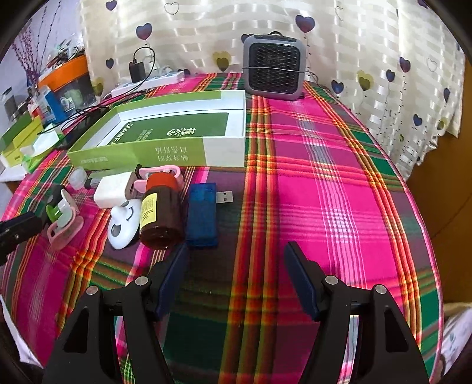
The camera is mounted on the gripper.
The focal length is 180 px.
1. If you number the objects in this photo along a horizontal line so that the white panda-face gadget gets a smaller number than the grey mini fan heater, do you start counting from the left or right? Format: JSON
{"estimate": "left"}
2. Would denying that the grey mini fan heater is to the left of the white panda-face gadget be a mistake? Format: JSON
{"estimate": "no"}
